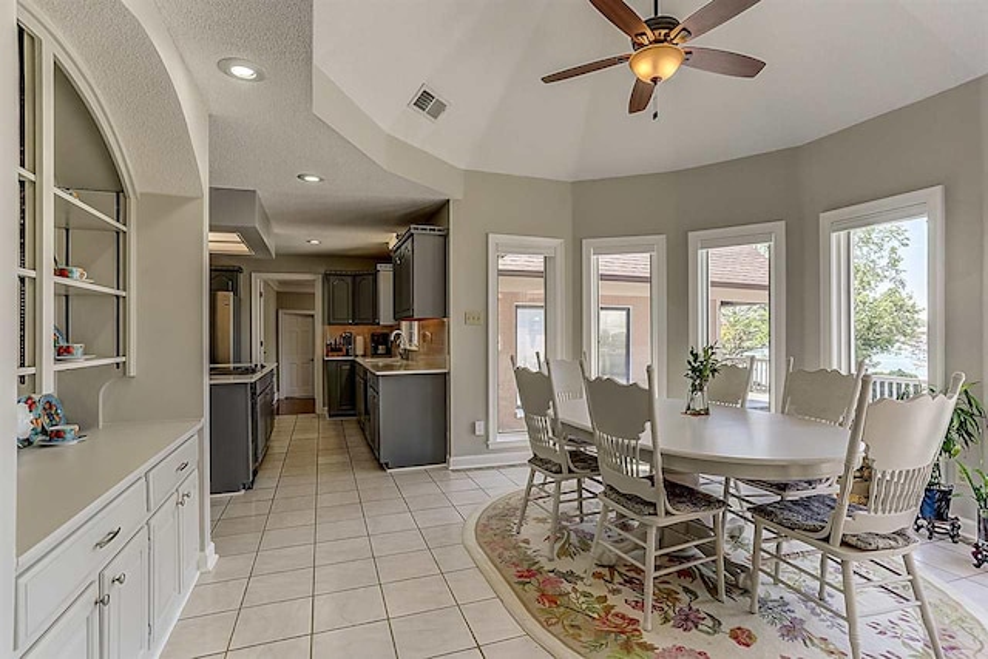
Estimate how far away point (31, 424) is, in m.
2.088
